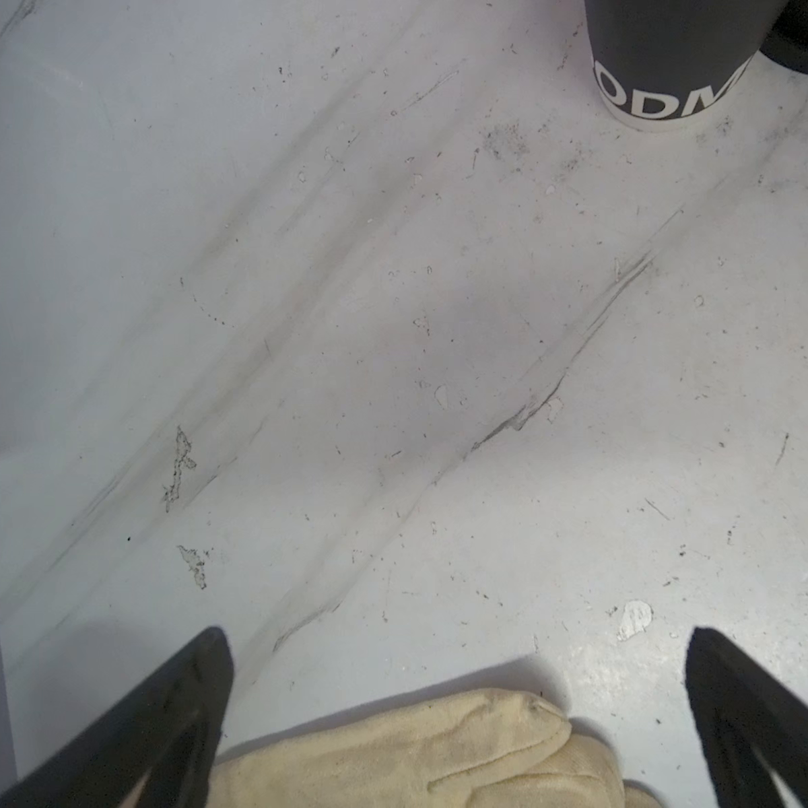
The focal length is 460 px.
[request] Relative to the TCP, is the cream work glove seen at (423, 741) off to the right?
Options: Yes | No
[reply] No
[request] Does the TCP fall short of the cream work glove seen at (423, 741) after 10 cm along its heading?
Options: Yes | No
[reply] No
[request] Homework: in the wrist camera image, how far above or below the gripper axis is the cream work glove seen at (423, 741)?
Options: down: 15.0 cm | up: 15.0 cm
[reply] down: 15.0 cm
